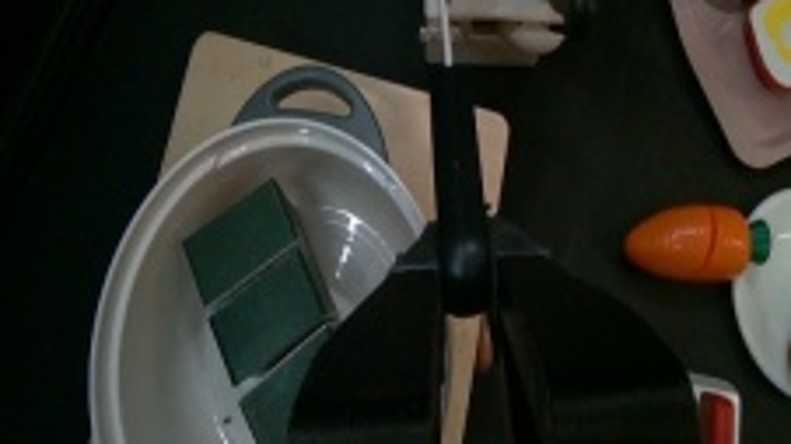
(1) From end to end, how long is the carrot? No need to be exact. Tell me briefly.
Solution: It measures roughly 80 millimeters.
